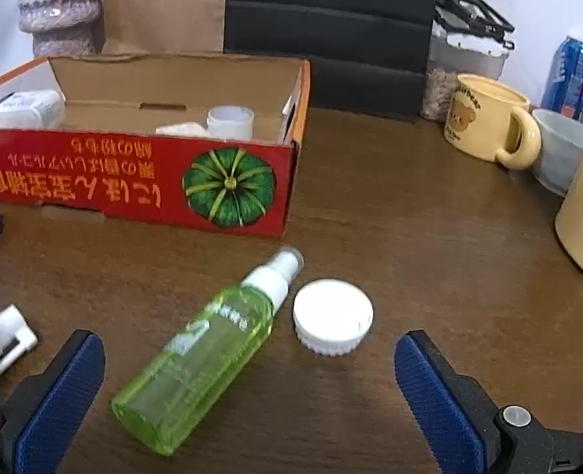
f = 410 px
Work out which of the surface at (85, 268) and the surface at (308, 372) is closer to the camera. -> the surface at (308, 372)
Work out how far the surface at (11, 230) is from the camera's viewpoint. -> 9.6 in
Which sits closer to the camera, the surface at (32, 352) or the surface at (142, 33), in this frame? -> the surface at (32, 352)
